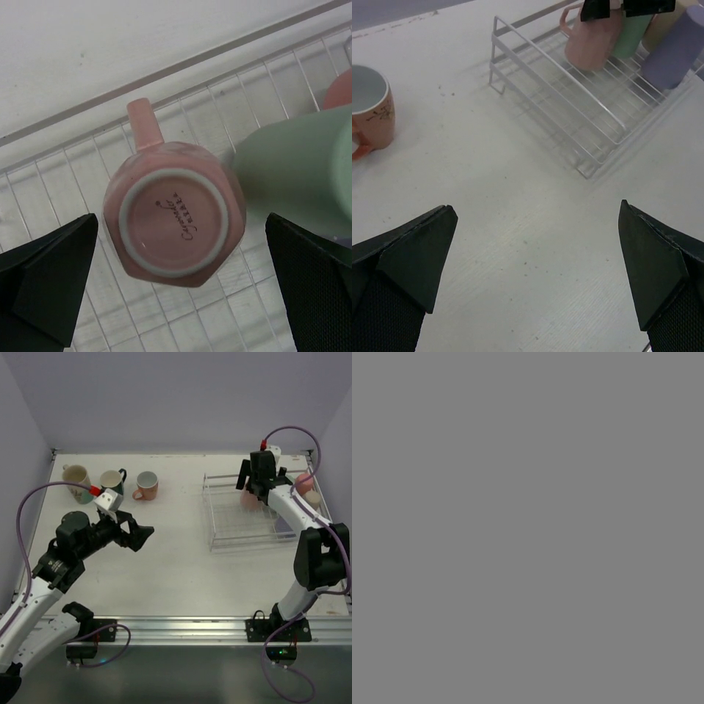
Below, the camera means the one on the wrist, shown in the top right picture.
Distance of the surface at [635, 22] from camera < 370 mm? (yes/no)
No
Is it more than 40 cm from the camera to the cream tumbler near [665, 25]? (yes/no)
Yes
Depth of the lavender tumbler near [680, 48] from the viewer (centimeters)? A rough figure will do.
Looks like 48 cm.
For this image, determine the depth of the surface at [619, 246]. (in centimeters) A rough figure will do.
That's 43 cm.
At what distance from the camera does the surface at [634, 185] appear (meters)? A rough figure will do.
It's roughly 0.49 m from the lens.
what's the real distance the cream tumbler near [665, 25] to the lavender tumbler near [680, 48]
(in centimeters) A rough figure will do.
About 10 cm.
